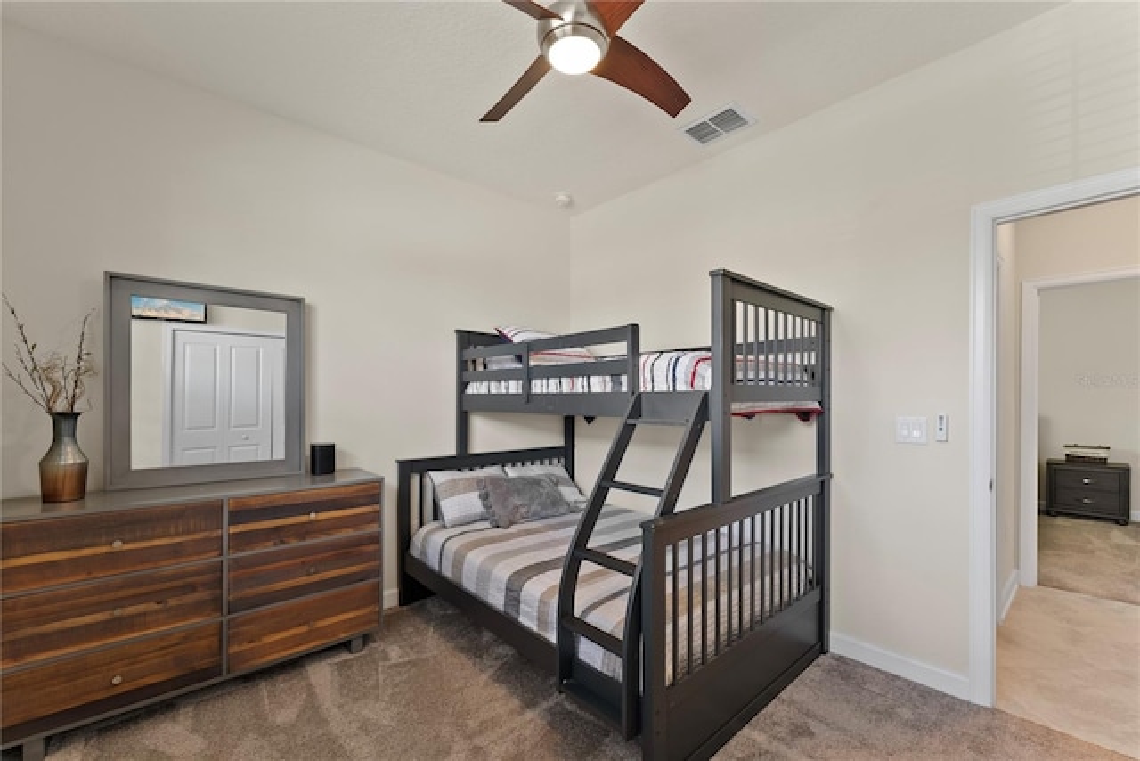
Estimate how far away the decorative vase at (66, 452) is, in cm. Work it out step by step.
Endpoints: (60, 411), (66, 503)
Real span ≈ 36.3 cm
Span in pixels = √((66 − 60)² + (503 − 411)²) = 92 px
Focal length ≈ 510 px
Depth = focal length × real span / span in pixels = 510 × 36.3 / 92 = 201.2 cm
